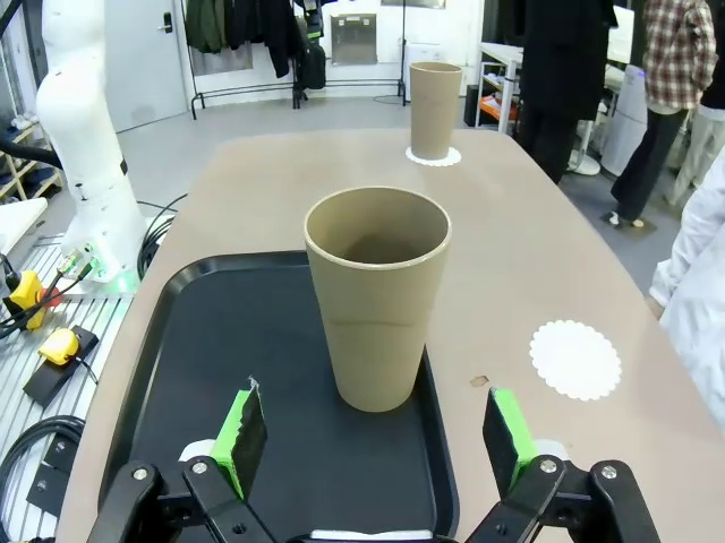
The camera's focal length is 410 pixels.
Question: Please tell me the depth of the point at (x=654, y=91) as seen from the camera. Reply in plain English.
Answer: Roughly 1.53 m from the viewpoint.

Question: Please tell me the depth of the point at (x=530, y=92) as seen from the camera. Reply in plain English.
Answer: Roughly 1.83 m from the viewpoint.

Question: Please tell me the depth of the point at (x=622, y=136) as seen from the camera. Reply in plain English.
Answer: Roughly 2.36 m from the viewpoint.

Question: Please tell me the depth of the point at (x=616, y=129) as seen from the camera. Reply in plain English.
Answer: Roughly 2.39 m from the viewpoint.

Question: Please tell me the depth of the point at (x=274, y=430) as seen from the camera. Reply in plain English.
Answer: Roughly 0.30 m from the viewpoint.

